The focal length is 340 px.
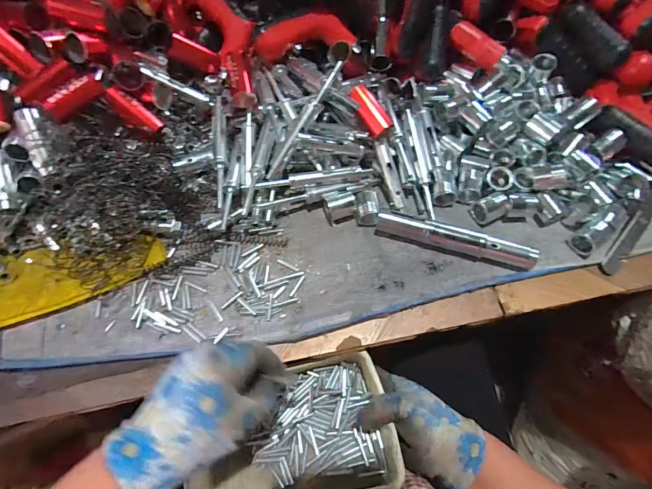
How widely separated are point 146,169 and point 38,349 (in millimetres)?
219

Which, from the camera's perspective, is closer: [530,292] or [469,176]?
[530,292]

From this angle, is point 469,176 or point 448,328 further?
point 469,176

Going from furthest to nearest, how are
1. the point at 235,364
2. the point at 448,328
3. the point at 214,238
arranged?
the point at 214,238
the point at 448,328
the point at 235,364

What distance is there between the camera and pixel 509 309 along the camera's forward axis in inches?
15.08

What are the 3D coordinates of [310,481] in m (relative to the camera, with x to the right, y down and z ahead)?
(-0.016, 0.240, 0.347)

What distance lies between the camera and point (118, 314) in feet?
1.222

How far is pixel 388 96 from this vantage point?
470 mm

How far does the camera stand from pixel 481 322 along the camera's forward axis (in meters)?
0.381

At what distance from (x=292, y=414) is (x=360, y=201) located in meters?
0.253

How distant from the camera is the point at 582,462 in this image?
2.272 ft

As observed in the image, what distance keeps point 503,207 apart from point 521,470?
0.272m

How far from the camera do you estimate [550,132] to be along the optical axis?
40.9cm

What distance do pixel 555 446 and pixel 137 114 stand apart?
0.973 meters

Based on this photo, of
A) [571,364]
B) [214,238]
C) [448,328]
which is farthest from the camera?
[571,364]

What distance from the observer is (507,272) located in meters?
0.401

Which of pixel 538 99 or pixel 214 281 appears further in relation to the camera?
pixel 538 99

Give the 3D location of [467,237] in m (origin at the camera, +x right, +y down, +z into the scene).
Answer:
(0.160, -0.008, 0.390)

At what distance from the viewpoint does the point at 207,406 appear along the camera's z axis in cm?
23.5

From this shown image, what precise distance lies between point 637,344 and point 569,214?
0.697 ft

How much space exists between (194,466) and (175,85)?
418 millimetres

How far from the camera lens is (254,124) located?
43.3cm

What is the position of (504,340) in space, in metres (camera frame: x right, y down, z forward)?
(0.413, 0.221, 0.795)
